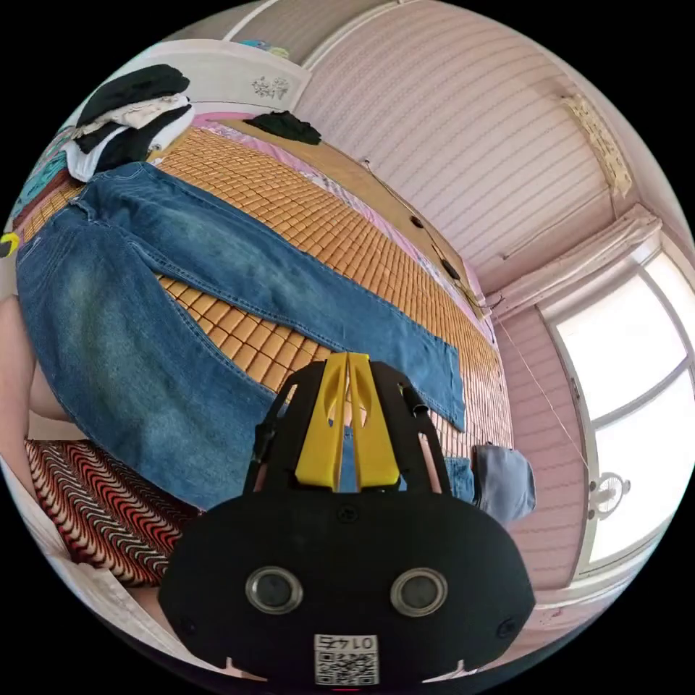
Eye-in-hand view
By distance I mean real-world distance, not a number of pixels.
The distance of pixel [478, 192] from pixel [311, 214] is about 167.4 centimeters.
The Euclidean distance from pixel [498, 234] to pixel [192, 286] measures 221.6 centimeters.
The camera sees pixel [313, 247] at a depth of 46.2 centimeters.
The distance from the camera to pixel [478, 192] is 118.3 centimeters.
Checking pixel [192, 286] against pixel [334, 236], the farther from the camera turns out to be pixel [334, 236].
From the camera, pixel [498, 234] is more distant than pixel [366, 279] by 85.0 centimeters.
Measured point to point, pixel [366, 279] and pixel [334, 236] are 16.5 centimeters apart.
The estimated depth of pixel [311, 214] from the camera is 52.3 centimeters.
